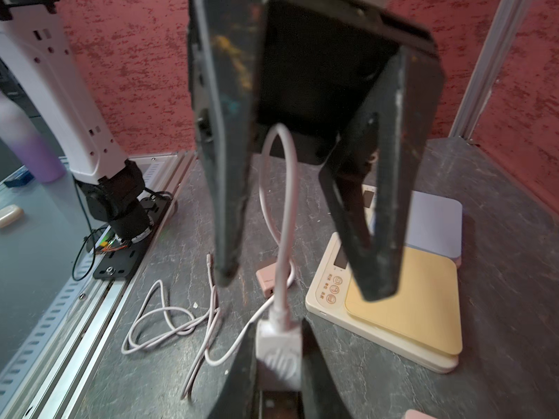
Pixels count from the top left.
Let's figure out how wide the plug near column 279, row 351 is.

1.4 centimeters.

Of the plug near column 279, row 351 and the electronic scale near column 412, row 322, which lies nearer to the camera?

The plug.

